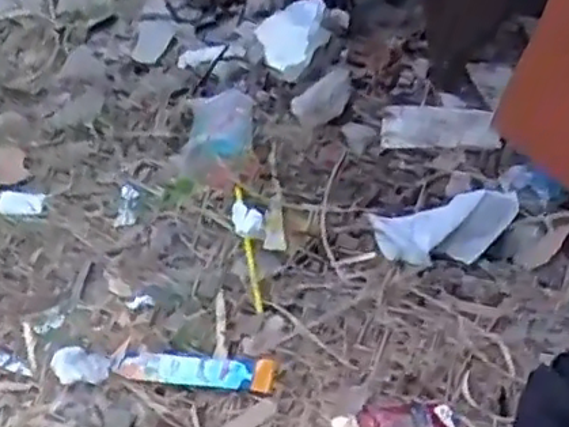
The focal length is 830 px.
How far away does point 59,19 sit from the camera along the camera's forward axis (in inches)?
53.44

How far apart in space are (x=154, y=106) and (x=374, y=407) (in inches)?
22.41

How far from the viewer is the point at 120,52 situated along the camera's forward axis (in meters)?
1.257

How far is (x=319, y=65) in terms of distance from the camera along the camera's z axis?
1.182 metres

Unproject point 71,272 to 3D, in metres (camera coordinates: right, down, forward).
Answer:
(-0.227, 0.063, 0.871)

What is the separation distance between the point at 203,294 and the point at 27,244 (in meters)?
0.218

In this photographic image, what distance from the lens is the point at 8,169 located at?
3.317 ft

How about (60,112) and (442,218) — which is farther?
(60,112)

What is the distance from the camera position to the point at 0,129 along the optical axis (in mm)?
1096

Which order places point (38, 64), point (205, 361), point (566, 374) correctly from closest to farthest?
point (566, 374) < point (205, 361) < point (38, 64)

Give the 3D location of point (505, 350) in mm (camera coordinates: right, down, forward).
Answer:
(204, 126, 768)

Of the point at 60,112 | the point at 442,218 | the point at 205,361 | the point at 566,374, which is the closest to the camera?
the point at 566,374

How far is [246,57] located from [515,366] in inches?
25.46

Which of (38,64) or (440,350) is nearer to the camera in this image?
(440,350)

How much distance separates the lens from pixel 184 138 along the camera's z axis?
3.461 ft

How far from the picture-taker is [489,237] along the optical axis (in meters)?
0.888

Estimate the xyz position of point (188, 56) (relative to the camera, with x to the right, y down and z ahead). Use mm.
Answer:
(-143, -232, 1239)

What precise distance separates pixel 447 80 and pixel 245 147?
36.9 cm

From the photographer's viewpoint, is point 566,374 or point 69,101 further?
point 69,101

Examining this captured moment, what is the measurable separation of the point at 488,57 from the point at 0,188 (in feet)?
2.293

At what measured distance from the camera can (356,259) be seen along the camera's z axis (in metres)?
0.866

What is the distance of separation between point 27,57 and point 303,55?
0.443 metres

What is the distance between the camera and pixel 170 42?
125.0cm
